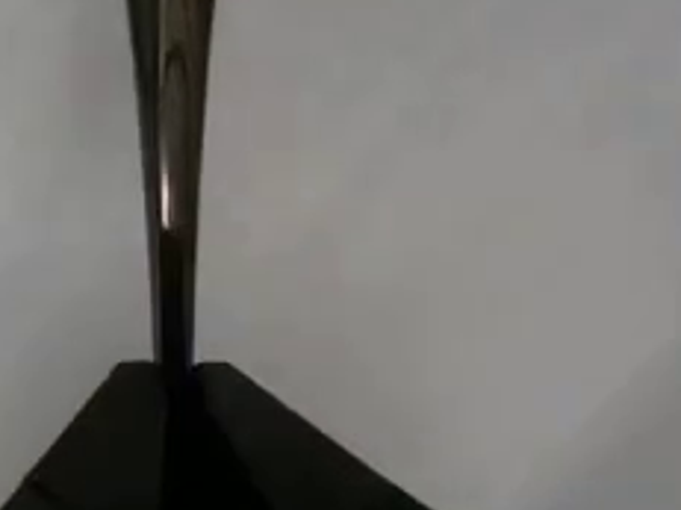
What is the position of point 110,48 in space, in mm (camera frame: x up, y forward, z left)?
(31, 143, 35)

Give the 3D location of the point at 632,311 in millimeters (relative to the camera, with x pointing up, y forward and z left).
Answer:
(-9, 166, -44)

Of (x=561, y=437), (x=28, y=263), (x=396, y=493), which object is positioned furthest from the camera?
(x=561, y=437)

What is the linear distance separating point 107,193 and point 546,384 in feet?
0.243

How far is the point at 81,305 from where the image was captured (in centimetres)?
13.8

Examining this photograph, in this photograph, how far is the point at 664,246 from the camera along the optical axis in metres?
0.169

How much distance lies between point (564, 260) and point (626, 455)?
3.1cm

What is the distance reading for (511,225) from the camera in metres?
0.161

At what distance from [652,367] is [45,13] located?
0.359 ft

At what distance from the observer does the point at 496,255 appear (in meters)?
0.160

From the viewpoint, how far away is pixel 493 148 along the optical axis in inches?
6.36

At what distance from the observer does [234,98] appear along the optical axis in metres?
0.148

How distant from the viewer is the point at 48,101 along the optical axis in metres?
0.139

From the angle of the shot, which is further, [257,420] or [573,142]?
[573,142]

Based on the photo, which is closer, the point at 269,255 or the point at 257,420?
the point at 257,420

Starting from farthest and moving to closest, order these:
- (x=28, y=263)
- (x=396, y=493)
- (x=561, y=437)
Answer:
(x=561, y=437)
(x=28, y=263)
(x=396, y=493)

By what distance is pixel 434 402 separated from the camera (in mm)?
154

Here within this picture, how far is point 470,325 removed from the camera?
15.7cm

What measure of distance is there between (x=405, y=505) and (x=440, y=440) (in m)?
0.079

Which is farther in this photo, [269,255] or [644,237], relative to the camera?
[644,237]

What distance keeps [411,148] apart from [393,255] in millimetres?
17

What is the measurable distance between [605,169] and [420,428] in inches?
2.04

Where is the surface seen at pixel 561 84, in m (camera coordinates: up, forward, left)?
(0.027, 0.167, -0.034)
